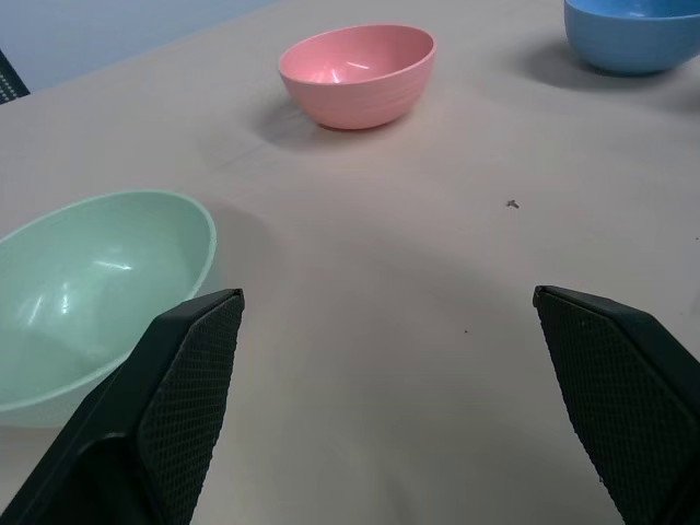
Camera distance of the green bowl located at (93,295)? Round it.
It's 26 centimeters away.
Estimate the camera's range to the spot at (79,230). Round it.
Estimated at 25 centimeters.
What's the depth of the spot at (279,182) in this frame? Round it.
Looks like 33 centimeters.
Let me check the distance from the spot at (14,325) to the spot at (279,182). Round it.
I'd say 19 centimeters.
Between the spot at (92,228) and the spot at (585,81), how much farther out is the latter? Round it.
Depth difference is 12 centimeters.
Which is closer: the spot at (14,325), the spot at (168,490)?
Should be the spot at (168,490).
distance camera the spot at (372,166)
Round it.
33 centimeters from the camera.
